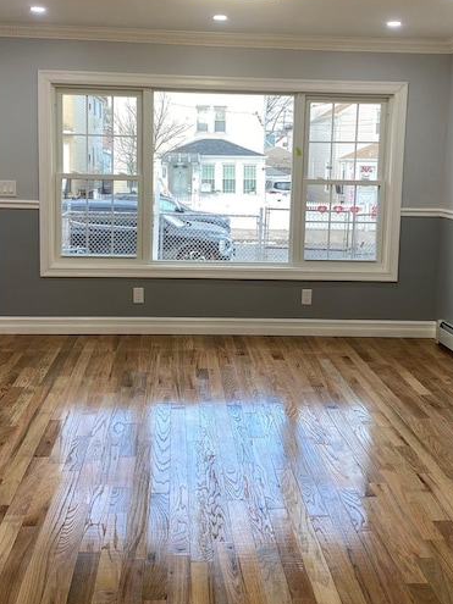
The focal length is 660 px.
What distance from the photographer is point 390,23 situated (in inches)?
177

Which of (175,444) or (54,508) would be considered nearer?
(54,508)

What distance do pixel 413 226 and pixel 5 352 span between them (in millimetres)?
3390

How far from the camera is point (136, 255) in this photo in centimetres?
539

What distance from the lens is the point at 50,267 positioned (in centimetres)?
531

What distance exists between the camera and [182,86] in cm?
511

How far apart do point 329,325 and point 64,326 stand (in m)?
2.20

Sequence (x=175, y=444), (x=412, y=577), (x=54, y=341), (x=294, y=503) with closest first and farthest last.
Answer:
(x=412, y=577) < (x=294, y=503) < (x=175, y=444) < (x=54, y=341)

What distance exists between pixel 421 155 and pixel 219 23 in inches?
77.8

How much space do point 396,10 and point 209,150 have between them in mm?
1849

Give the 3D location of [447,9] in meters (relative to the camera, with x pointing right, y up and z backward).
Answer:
(1.39, 1.84, -4.00)

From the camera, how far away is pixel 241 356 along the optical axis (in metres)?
4.92

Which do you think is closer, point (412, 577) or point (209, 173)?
point (412, 577)

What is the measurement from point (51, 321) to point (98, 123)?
1.65m

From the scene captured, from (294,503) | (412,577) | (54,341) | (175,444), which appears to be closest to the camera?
(412,577)

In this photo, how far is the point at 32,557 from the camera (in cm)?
243

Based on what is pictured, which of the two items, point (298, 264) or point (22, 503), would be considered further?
point (298, 264)

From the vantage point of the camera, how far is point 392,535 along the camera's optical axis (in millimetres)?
2639

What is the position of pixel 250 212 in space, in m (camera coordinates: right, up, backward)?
(0.20, 0.75, -5.44)

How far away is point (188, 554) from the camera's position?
97.2 inches

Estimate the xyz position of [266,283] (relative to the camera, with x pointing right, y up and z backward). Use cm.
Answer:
(33, 16, -546)

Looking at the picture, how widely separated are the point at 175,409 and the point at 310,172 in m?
2.50

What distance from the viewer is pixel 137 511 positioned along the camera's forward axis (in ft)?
9.02
